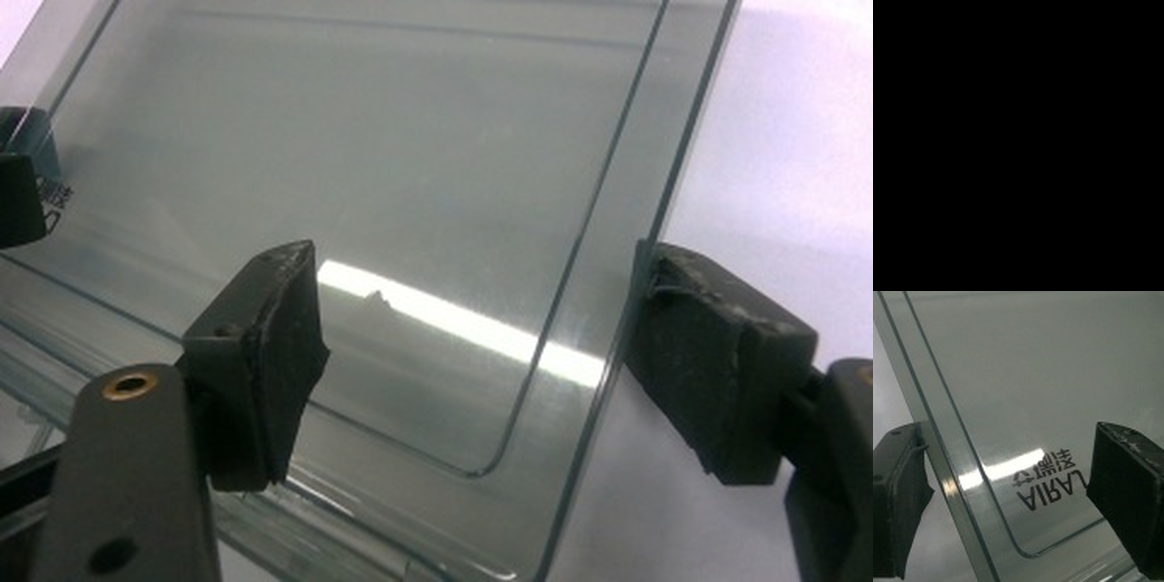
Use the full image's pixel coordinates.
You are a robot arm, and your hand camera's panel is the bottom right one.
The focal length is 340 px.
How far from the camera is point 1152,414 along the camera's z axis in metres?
0.18

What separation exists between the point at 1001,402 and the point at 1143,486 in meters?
0.07

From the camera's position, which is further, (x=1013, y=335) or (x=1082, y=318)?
(x=1082, y=318)

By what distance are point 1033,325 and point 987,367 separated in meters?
0.04

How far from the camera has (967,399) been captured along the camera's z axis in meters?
0.12

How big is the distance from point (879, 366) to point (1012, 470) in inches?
2.25

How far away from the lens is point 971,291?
0.483 feet

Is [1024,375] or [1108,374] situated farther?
[1108,374]

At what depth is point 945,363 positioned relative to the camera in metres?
0.12

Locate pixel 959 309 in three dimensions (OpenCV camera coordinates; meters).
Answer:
(-0.025, -0.053, 0.138)

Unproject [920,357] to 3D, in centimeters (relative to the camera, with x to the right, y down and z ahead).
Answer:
(-3.3, -2.7, 11.1)

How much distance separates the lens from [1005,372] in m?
0.14

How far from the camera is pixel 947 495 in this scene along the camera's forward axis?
9.6 centimetres

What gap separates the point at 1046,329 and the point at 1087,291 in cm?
4.5

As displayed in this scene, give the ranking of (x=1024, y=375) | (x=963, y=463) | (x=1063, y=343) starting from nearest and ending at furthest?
(x=963, y=463) < (x=1024, y=375) < (x=1063, y=343)

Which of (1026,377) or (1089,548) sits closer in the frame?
(1089,548)

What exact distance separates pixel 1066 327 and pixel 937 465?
109mm

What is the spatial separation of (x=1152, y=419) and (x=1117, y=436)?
95 mm

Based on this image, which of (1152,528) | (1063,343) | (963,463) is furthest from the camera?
(1063,343)

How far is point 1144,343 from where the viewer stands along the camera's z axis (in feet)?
0.66

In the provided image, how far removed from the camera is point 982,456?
0.11 metres

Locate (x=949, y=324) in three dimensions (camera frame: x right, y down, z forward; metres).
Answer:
(-0.027, -0.044, 0.131)

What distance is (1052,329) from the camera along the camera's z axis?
0.17 metres
